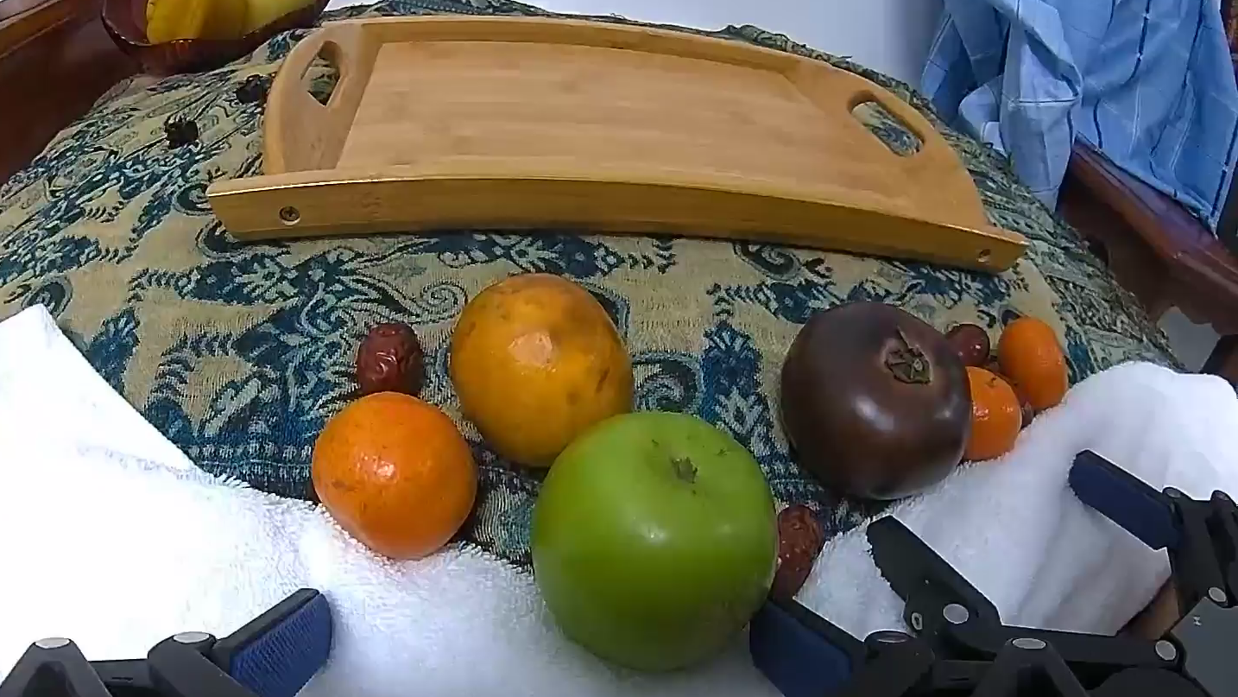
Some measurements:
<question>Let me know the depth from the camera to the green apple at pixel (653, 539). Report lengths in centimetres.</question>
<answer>The green apple at pixel (653, 539) sits about 13 cm away.</answer>
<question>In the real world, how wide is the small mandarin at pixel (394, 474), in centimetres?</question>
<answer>Around 4 cm across.</answer>
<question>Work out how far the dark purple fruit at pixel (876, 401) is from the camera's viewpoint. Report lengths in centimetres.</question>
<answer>It's roughly 17 cm from the lens.</answer>
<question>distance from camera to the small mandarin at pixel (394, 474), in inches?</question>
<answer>The small mandarin at pixel (394, 474) sits about 6 in away.</answer>
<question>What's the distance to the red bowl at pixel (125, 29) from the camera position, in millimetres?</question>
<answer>The camera is 370 mm from the red bowl at pixel (125, 29).</answer>
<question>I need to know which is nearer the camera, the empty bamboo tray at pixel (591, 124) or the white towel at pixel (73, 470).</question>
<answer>That's the white towel.</answer>
